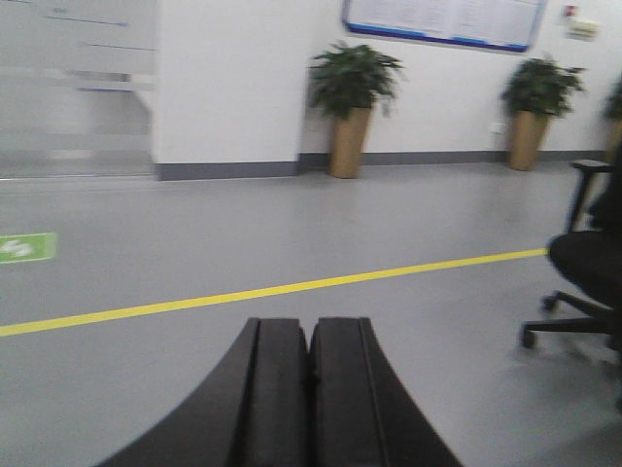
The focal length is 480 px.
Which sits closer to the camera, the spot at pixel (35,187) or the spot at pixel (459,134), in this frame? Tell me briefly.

The spot at pixel (35,187) sits closer.

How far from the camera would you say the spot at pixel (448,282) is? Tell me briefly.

Estimated at 2.09 metres.

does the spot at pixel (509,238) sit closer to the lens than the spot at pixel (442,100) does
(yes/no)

yes

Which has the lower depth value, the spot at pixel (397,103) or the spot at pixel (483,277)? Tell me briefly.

The nearer one is the spot at pixel (483,277).

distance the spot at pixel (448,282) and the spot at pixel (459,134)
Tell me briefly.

~2.04 metres

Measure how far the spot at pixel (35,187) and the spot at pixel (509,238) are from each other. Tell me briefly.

2.68 metres

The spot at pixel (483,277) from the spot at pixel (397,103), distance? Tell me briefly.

approx 1.94 metres

